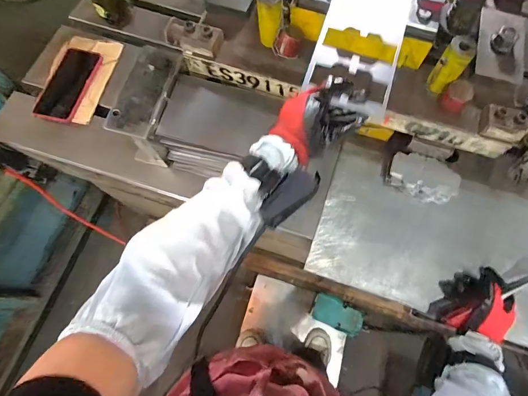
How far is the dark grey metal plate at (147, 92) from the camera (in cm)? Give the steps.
Edge pixels: (166, 50), (124, 134)
True span ≈ 15.2 cm
Apparent span = √((166 - 124)² + (134 - 50)²) = 94 px
Focal length ≈ 340 px
Depth = focal length × true span / apparent span = 340 × 15.2 / 94 = 55.0 cm
